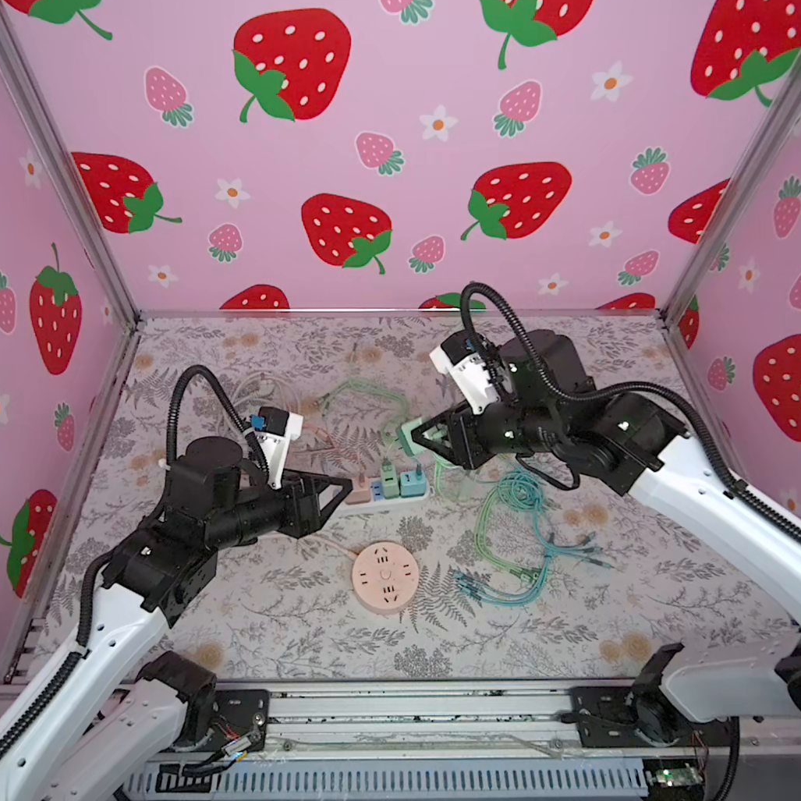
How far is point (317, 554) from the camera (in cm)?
90.7
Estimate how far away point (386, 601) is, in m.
0.833
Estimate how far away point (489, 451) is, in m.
0.638
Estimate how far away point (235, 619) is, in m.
0.844
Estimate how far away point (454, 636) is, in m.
0.828
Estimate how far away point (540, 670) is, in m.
0.800
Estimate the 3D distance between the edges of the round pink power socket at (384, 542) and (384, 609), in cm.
9.6
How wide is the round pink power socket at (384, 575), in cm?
10.1
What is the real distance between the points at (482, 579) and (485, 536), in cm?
7.1
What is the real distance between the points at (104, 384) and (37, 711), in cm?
83.8
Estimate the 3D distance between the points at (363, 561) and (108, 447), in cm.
51.4
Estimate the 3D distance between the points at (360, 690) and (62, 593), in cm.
47.6
